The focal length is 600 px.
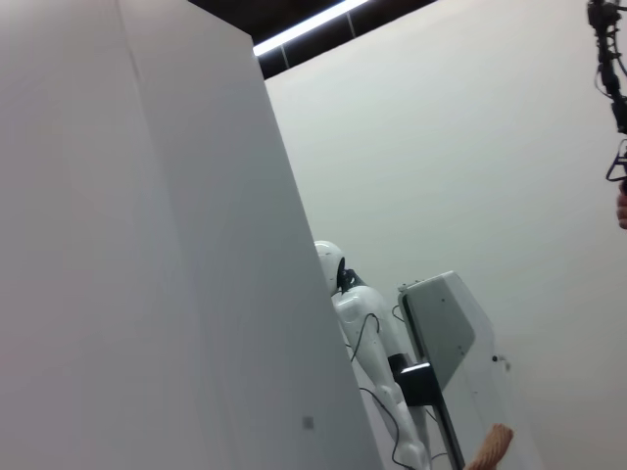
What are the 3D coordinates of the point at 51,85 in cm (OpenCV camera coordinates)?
(-31.5, -18.8, 74.5)

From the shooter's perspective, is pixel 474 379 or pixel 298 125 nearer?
pixel 474 379

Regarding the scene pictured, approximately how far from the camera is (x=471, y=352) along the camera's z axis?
209.1 cm

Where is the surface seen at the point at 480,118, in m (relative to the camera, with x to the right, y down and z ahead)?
(0.783, -0.536, 2.707)

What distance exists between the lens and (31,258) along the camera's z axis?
0.62 metres

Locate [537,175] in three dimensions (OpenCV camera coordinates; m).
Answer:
(1.002, -0.269, 2.613)

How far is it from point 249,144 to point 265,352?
0.43 metres

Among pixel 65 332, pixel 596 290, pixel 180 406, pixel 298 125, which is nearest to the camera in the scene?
pixel 65 332

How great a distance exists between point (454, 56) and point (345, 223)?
36.49 inches

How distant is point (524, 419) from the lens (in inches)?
81.58

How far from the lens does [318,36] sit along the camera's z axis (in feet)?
10.63

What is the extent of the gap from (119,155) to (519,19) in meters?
2.44

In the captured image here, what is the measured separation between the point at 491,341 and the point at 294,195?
45.24 inches

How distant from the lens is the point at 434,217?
2714mm

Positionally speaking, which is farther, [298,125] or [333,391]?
[298,125]

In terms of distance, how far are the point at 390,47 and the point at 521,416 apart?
1772 mm

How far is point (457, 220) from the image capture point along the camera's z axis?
2686 mm

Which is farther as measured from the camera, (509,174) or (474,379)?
(509,174)

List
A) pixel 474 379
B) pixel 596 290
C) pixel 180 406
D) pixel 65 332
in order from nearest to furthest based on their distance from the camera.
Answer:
pixel 65 332
pixel 180 406
pixel 474 379
pixel 596 290

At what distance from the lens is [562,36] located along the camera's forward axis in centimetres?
265.5

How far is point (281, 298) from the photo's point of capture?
109.6 centimetres

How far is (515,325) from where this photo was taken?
257.8 cm

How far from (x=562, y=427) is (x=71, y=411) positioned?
2365 mm
